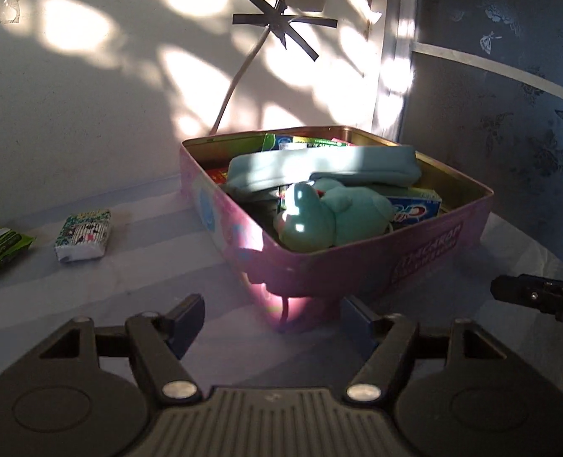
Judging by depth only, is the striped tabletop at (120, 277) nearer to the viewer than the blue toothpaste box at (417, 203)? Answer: Yes
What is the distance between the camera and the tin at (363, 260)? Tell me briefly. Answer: About 21.8 centimeters from the camera.
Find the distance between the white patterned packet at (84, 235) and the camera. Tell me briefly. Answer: About 27.5 centimeters.
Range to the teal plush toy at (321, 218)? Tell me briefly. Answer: About 25.1 centimeters from the camera.
